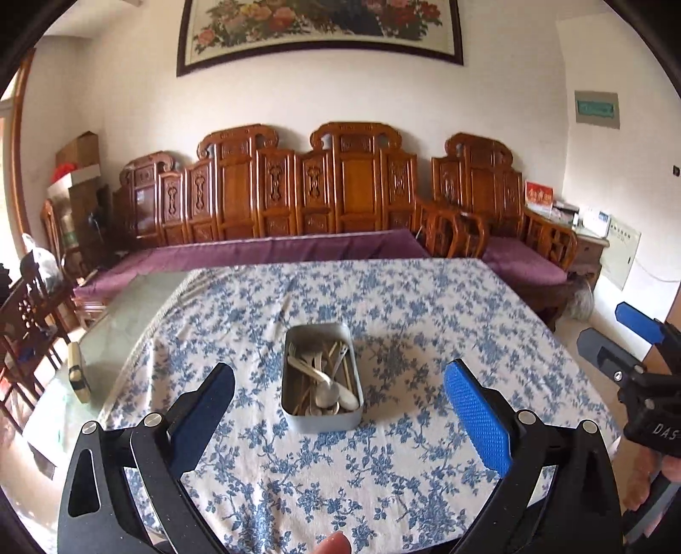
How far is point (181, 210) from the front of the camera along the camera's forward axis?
137.3cm

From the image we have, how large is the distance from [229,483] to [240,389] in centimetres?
18.4

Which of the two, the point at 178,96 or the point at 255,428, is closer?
the point at 255,428

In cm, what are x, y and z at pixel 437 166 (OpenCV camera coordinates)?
(58.3, -73.6, 136.4)

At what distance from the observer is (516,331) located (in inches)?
21.40

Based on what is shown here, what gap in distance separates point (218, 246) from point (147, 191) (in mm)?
744

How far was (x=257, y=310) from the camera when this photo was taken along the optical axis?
25.28 inches

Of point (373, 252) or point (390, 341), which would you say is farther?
point (373, 252)

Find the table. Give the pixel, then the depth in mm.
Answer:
(128, 307), 643 mm

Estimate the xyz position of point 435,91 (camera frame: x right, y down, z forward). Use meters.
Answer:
(0.582, -1.210, 1.178)

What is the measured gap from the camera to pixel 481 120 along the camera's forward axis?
1251mm

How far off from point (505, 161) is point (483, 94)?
1.579 feet

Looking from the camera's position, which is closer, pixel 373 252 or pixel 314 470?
pixel 314 470

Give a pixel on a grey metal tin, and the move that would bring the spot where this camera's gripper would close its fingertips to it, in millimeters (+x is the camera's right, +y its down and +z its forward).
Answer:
(294, 420), offset (-65, 150, 207)

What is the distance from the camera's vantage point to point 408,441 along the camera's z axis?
0.342 metres

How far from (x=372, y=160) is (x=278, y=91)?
0.706m

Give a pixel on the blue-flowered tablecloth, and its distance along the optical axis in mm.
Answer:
(404, 307), 648 mm

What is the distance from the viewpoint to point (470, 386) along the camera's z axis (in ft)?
0.296

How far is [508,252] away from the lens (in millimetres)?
1185

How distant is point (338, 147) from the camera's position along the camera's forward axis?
4.321 feet
